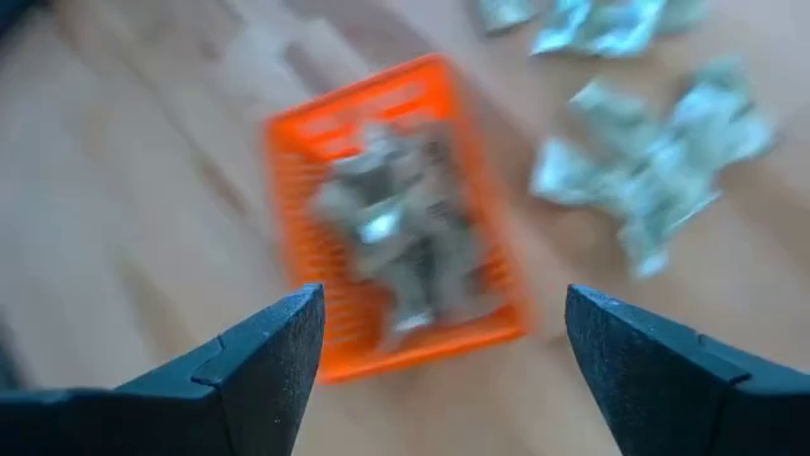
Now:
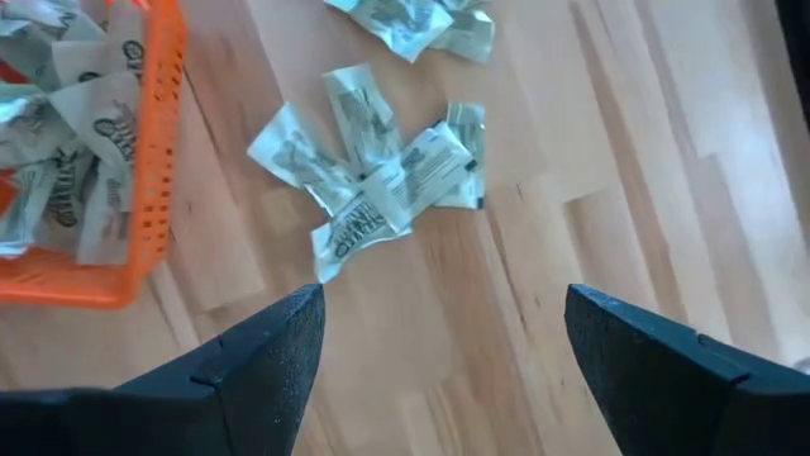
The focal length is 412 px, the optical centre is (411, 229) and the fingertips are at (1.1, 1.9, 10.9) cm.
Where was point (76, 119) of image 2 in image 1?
[417, 211]
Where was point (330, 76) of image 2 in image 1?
[573, 102]
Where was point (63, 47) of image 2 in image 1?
[398, 163]
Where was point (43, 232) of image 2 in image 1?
[432, 303]
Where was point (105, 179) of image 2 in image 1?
[444, 250]
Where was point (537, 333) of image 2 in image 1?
out of view
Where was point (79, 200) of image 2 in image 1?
[429, 278]
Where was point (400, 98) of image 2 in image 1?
[642, 89]
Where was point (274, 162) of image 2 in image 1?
[561, 187]
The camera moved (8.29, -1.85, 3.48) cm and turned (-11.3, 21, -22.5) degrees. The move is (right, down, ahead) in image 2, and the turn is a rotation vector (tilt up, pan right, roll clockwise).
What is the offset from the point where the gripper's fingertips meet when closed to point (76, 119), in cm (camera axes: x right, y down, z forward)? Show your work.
In image 1: (417, 211)
Lens distortion: small
Corrected for the turn = (417, 211) rotated by (11.3, -21, 22.5) degrees = (286, 98)
Parallax in x = 286 - 76 = 210 px
Pixels from centre = 286 - 411 = -125 px
Depth = (focal length * move right - pixels from centre * move ahead) / parallax = (412 * 8.29 - (-125) * 3.48) / 210 = (3415.48 - (-435)) / 210 = 3850.48 / 210 = 18.3 cm
Right of the camera ≈ -15.1 cm
Down from the camera ≈ -5.0 cm
From the fingertips = (right, down, depth) - fingertips = (-15.1, -5.0, 18.3) - (1.1, 1.9, 10.9) = (-16.2, -6.9, 7.4) cm
Between the fingers? no
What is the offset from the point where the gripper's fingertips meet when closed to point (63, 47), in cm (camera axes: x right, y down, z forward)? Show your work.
In image 1: (398, 163)
Lens distortion: small
Corrected for the turn = (398, 163) rotated by (11.3, -21, 22.5) degrees = (285, 37)
Parallax in x = 285 - 63 = 222 px
Pixels from centre = 285 - 411 = -126 px
Depth = (focal length * move right - pixels from centre * move ahead) / parallax = (412 * 8.29 - (-126) * 3.48) / 222 = (3415.48 - (-438.48)) / 222 = 3853.96 / 222 = 17.4 cm
Right of the camera ≈ -14.9 cm
Down from the camera ≈ -7.8 cm
From the fingertips = (right, down, depth) - fingertips = (-14.9, -7.8, 17.4) - (1.1, 1.9, 10.9) = (-16.0, -9.7, 6.5) cm
Between the fingers? no
